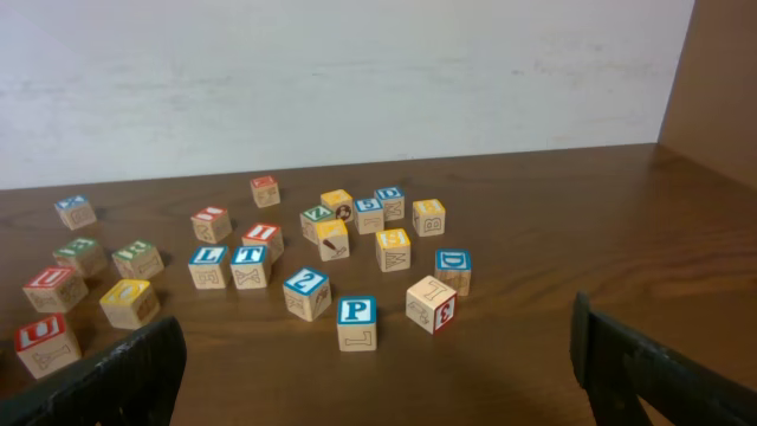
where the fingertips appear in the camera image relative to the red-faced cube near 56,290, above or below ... below
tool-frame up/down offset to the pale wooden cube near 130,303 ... 12.9 cm down
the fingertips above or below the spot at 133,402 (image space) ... above
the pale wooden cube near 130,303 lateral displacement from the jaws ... 20.3 cm to the left
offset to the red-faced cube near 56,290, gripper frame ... 28.5 cm to the left; 13.3 cm down; 20.4 cm forward
